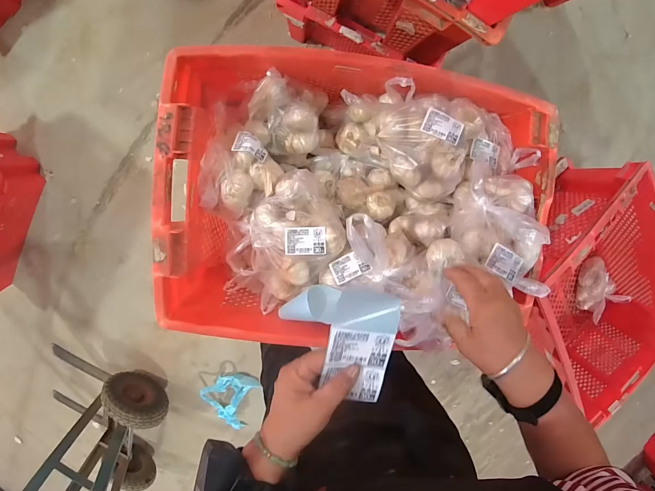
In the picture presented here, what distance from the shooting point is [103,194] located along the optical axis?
3.174 feet

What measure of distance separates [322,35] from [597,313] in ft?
3.754

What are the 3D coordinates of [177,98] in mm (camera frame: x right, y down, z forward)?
(-212, -208, 433)

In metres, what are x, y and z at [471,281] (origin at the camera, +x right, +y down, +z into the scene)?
(0.155, 0.040, 0.354)

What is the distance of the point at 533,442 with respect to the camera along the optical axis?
0.302 metres

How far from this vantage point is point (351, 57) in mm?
425

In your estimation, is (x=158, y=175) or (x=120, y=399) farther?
(x=120, y=399)

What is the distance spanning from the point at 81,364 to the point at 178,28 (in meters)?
1.312

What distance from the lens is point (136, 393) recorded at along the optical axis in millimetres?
1008

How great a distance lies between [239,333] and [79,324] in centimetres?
98.5

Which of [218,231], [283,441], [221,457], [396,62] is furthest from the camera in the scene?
[218,231]

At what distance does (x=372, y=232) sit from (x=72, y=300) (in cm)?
115.6

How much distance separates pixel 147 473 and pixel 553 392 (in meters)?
1.454

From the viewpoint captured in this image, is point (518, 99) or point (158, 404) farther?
point (158, 404)

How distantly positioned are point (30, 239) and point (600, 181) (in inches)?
69.47

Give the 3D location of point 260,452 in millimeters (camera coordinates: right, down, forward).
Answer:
(-60, 196, 284)

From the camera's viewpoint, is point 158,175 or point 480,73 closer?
point 158,175

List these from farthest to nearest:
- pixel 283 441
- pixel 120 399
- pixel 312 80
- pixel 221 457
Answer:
1. pixel 120 399
2. pixel 312 80
3. pixel 283 441
4. pixel 221 457

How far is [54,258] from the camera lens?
95.7 cm

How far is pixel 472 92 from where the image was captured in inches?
18.65

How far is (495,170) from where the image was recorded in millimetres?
543

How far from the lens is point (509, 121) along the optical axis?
538mm

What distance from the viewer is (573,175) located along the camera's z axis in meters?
0.746
